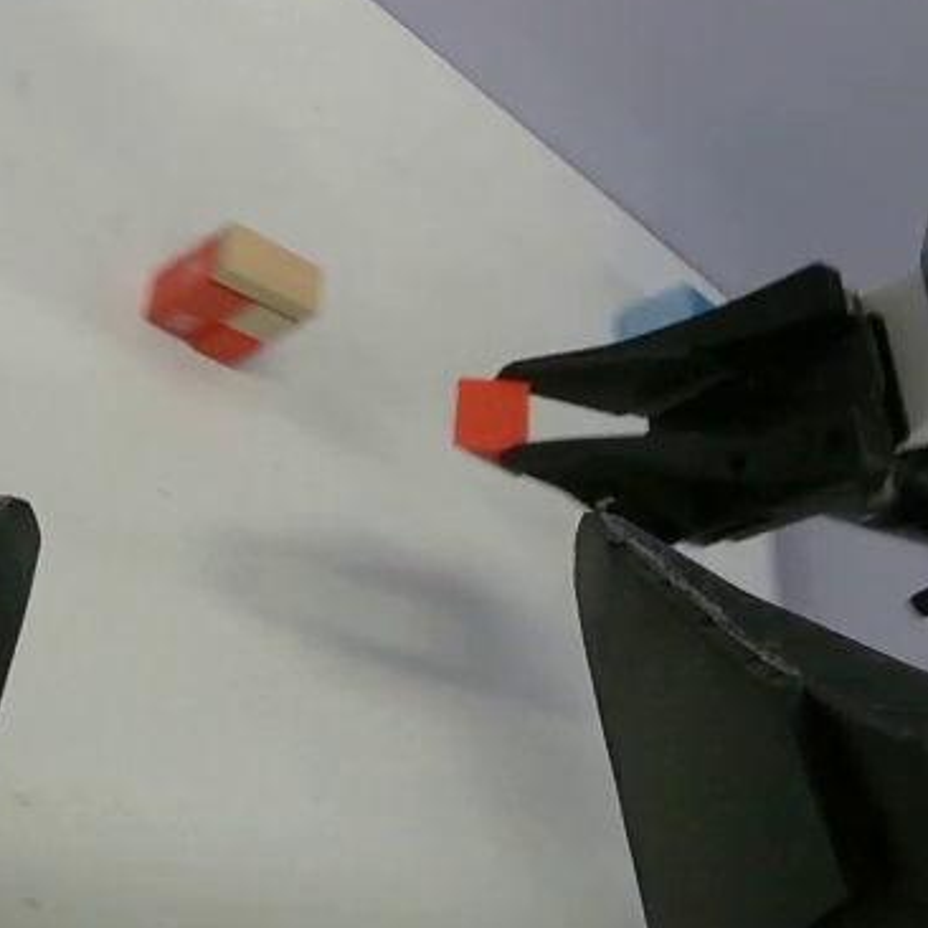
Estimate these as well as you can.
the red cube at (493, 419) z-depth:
37.0cm.
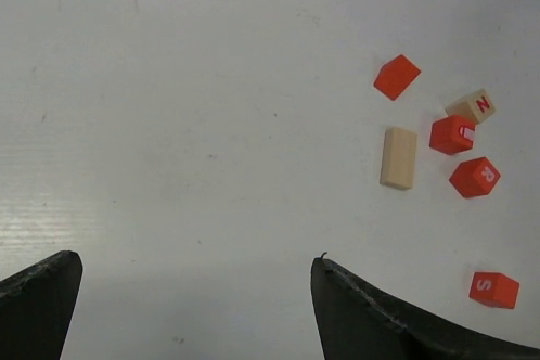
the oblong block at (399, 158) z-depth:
42.7cm.
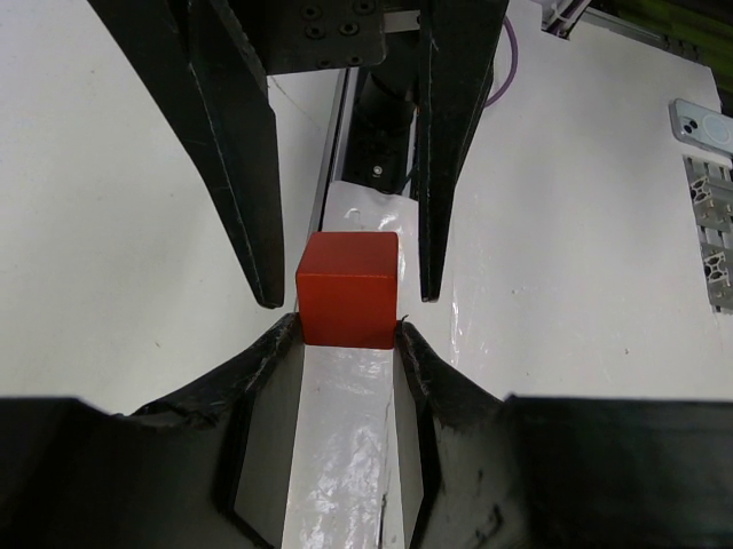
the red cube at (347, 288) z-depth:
13.5cm.
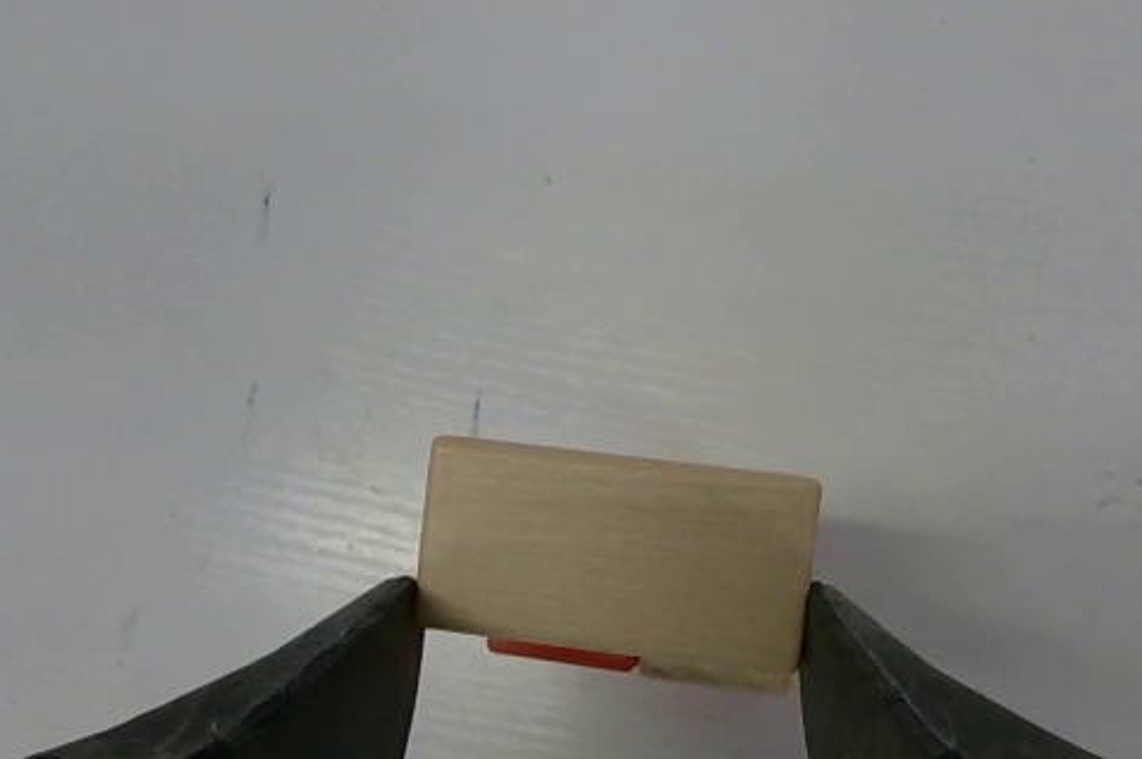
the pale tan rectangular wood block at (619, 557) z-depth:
14.0cm.
